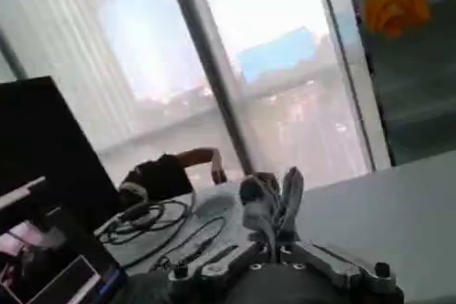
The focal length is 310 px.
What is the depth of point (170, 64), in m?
1.816
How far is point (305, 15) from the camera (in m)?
1.553
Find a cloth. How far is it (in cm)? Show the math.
Location: (396, 8)
Endpoints: (366, 13), (429, 13)
Apparent size = 429 − 366 = 63 px
True size ≈ 19.2 cm
Depth = focal length × true size / apparent size = 310 × 19.2 / 63 = 94.5 cm
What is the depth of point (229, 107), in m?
1.812
